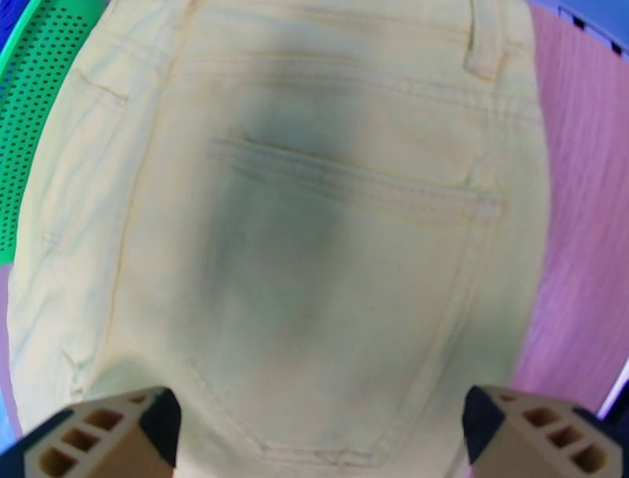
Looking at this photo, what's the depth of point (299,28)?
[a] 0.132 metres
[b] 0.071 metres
[a] 0.132 metres
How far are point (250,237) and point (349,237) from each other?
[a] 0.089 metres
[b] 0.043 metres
[b] 0.043 metres
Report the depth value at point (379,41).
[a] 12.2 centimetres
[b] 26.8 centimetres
[a] 12.2 centimetres
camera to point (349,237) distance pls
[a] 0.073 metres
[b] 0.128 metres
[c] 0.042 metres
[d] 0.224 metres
[b] 0.128 metres
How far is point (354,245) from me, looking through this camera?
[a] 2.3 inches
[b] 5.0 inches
[b] 5.0 inches
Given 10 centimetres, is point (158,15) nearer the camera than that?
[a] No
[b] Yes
[a] No
